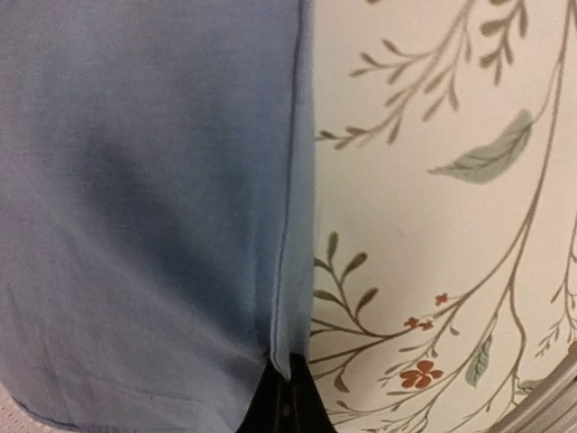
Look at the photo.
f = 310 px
Operator: Any idea how far pixel column 500, row 373 is from pixel column 117, row 233? Give it in cm. Number only.
Robot: 13.9
Operator: Camera distance of pixel column 117, row 233? Give it in cm. Number only.
Robot: 7.4
Operator: How far do you reckon pixel column 35, row 285 is from pixel column 229, row 286? Give it in cm. Number only.
Robot: 7.6
